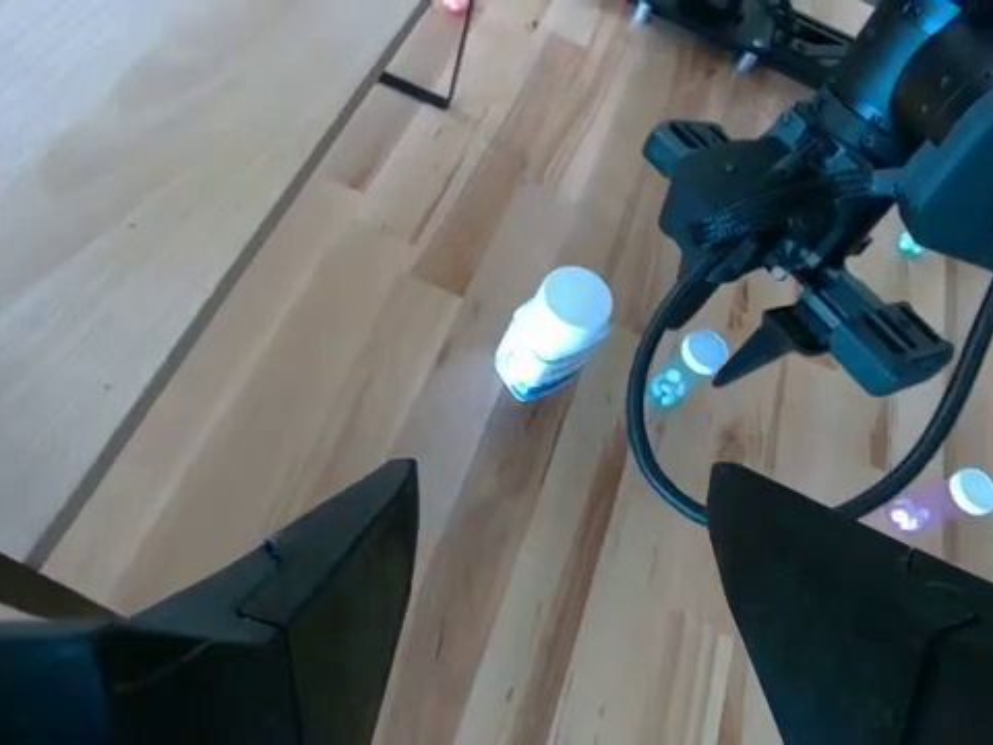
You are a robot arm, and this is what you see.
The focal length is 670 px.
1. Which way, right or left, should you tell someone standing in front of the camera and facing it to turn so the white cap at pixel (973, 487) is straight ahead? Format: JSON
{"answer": "left"}
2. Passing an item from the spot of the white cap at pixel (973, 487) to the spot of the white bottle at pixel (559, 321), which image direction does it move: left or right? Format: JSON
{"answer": "left"}
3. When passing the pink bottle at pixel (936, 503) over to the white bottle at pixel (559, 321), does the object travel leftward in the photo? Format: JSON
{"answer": "yes"}
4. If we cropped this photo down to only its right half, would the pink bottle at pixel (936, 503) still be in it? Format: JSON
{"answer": "yes"}
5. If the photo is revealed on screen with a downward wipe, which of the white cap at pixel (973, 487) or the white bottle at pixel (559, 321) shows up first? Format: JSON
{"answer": "the white bottle"}
